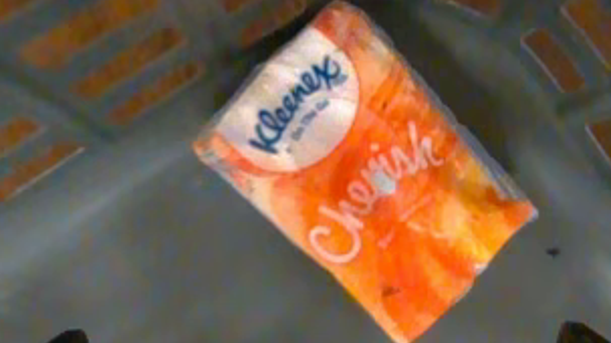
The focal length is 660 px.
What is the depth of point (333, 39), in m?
0.157
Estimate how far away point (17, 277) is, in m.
0.179
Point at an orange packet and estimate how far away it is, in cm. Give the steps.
Pixel: (337, 144)
Endpoints: (262, 66), (473, 277)
Apparent size = sqrt((473 - 262)^2 + (277 - 66)^2) = 298 px
Actual size ≈ 7.2 cm
Distance = focal length * actual size / apparent size = 660 * 7.2 / 298 = 15.9 cm
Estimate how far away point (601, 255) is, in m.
0.185
